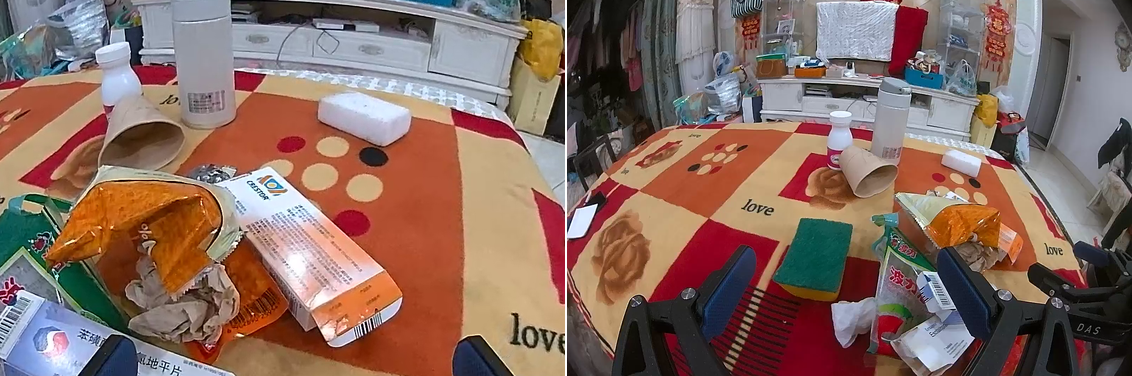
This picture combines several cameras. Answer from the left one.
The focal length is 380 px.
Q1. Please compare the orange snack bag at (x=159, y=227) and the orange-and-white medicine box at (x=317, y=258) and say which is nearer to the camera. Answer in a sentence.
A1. Between the orange-and-white medicine box at (x=317, y=258) and the orange snack bag at (x=159, y=227), the nearer to the camera turns out to be the orange snack bag.

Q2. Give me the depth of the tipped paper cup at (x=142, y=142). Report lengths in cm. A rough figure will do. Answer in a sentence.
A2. Along the camera's viewing axis, the tipped paper cup at (x=142, y=142) is 36 cm out.

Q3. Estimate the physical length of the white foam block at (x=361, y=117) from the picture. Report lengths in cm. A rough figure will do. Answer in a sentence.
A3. Taking its longest dimension, the white foam block at (x=361, y=117) measures about 10 cm.

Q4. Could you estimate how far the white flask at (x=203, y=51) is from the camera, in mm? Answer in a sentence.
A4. The camera sees the white flask at (x=203, y=51) at a depth of 346 mm.

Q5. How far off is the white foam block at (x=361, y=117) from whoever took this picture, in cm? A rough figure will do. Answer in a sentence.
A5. From where the picture was taken, the white foam block at (x=361, y=117) is about 36 cm away.

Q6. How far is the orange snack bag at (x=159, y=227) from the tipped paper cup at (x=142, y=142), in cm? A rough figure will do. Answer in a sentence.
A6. The vector from the orange snack bag at (x=159, y=227) to the tipped paper cup at (x=142, y=142) has a length of 23 cm.

